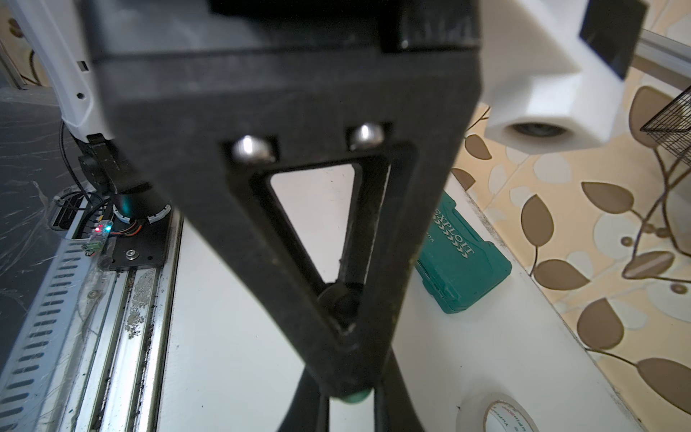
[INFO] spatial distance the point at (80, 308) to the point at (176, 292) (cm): 9.8
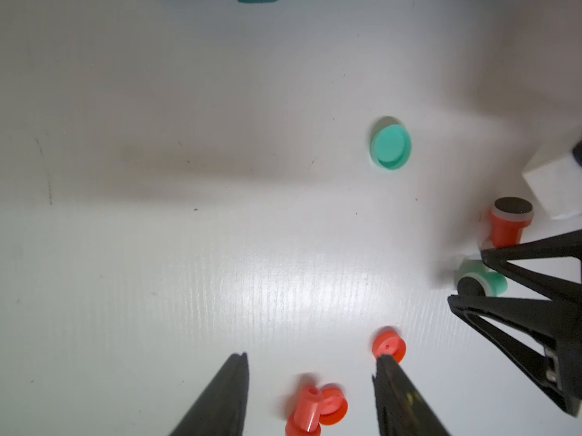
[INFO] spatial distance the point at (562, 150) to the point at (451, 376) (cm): 20.7
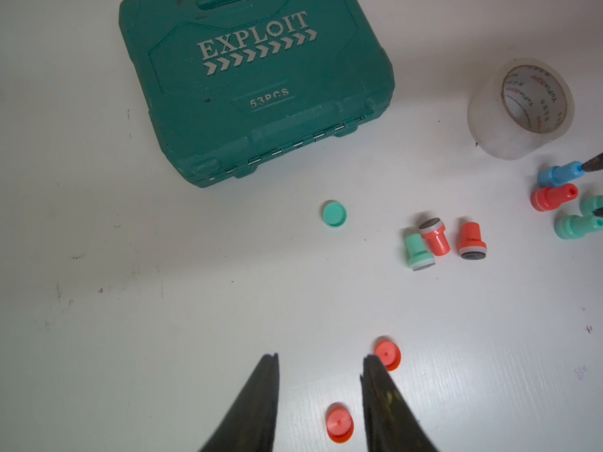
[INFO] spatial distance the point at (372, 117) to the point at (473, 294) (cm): 21.8
